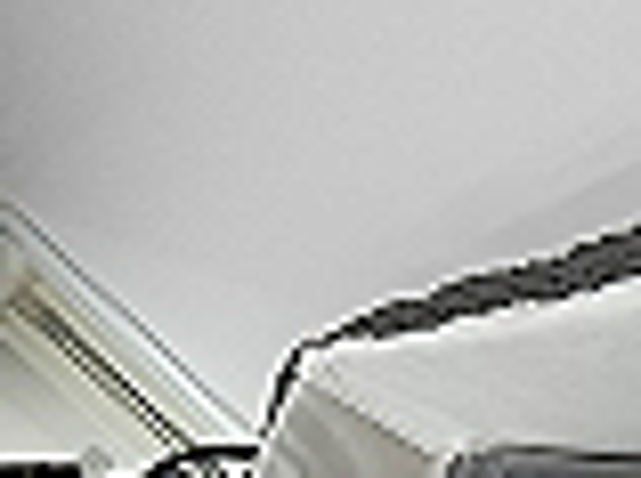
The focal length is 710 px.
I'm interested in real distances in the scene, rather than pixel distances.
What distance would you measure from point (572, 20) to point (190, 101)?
472 mm

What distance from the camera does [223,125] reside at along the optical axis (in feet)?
2.61

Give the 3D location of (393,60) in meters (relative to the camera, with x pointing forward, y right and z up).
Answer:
(0.567, 0.059, 0.140)

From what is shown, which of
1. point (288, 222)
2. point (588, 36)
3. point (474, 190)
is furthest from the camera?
point (288, 222)

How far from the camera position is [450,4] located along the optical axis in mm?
495

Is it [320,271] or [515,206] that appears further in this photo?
[320,271]

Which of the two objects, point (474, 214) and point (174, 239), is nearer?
point (474, 214)

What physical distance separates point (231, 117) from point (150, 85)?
0.12 m

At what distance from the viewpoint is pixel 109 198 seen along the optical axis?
3.725 feet

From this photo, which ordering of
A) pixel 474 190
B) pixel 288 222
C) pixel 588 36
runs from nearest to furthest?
pixel 588 36
pixel 474 190
pixel 288 222

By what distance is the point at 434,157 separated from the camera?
0.61 m

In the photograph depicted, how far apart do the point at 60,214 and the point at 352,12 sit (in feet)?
2.99

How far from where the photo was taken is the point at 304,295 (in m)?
0.94

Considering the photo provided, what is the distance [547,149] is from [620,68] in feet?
0.31

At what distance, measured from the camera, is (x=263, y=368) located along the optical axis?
3.974 feet

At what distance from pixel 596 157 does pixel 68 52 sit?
67.0 cm

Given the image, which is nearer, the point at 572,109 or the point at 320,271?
the point at 572,109

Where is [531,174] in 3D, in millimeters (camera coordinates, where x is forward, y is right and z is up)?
(541, 165, 51)

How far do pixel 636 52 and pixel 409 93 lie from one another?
20.0cm

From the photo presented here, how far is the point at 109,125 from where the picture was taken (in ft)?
3.18

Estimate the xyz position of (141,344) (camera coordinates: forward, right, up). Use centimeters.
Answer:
(150.9, -36.3, -22.0)

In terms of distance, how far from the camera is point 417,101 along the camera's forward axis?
57.7 cm

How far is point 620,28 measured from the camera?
0.41 meters
